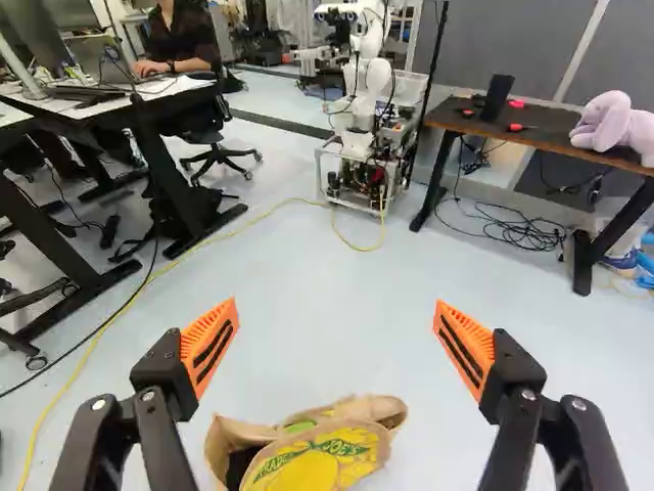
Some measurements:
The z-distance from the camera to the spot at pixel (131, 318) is 43.3 inches.
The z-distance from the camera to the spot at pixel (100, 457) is 3.3 inches.
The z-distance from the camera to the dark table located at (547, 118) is 44.2 inches.
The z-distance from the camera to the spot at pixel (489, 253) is 54.4 inches.
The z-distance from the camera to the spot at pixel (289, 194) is 71.6 inches.
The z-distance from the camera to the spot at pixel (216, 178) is 79.5 inches.
